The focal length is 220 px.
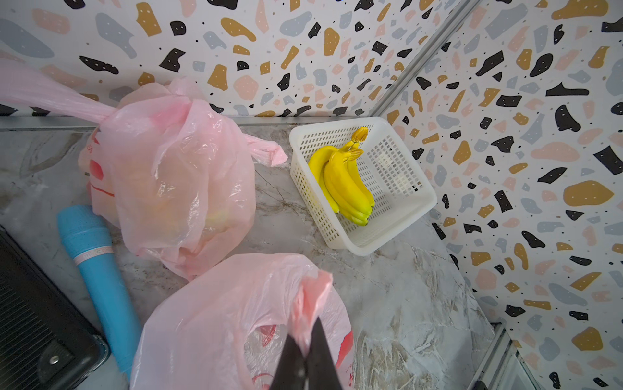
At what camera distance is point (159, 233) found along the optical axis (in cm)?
23.8

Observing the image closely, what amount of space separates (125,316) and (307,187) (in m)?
0.32

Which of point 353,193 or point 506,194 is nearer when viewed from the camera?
point 353,193

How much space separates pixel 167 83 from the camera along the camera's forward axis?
1.289 feet

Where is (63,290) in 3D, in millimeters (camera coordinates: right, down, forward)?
(-300, 100, 267)

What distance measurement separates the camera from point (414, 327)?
1.596 ft

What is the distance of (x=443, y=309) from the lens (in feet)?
1.80

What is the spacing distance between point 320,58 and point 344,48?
6.3 centimetres

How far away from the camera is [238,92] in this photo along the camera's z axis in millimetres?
478

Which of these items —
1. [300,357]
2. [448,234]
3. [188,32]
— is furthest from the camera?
[448,234]

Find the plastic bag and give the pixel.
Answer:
(219,321)

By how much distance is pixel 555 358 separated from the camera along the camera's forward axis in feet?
1.84

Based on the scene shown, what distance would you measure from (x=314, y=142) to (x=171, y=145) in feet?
1.00

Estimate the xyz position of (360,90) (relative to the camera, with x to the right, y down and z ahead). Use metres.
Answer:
(0.163, -0.321, 0.668)

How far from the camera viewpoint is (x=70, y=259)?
282 millimetres

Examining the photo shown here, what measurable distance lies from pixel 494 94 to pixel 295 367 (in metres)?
0.74

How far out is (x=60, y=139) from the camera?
33.2 centimetres
